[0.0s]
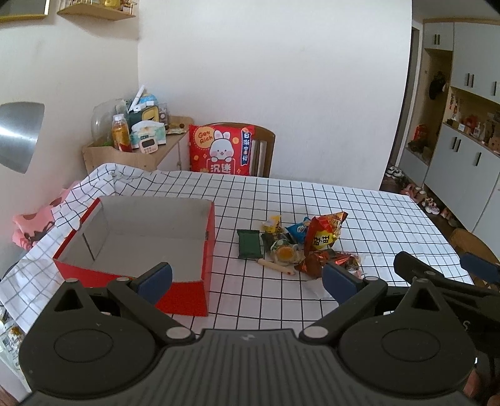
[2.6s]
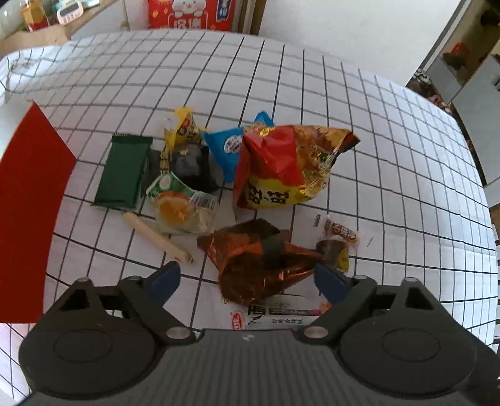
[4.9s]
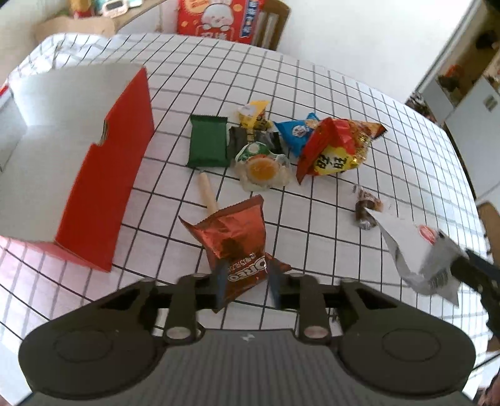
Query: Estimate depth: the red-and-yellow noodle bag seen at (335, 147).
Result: 23.1 cm
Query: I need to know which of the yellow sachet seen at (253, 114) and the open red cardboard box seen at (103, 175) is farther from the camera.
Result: The yellow sachet
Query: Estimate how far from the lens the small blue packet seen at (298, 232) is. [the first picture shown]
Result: 52.2 cm
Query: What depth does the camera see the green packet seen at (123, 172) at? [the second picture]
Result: 21.8 cm
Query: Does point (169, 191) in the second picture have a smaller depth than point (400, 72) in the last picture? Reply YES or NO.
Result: YES
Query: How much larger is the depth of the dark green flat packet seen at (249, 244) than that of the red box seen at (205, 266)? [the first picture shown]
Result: 17.3 cm
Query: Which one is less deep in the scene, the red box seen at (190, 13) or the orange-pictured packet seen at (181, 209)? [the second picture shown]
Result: The orange-pictured packet
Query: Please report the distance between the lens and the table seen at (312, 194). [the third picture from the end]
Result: 72.5 cm
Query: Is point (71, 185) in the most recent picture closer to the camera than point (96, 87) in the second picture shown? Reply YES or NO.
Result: YES
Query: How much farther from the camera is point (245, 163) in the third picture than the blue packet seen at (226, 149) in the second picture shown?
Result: 4.9 cm
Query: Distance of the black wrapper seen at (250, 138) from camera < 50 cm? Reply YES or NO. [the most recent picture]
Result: YES
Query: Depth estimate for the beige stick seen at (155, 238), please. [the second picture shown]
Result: 20.6 cm
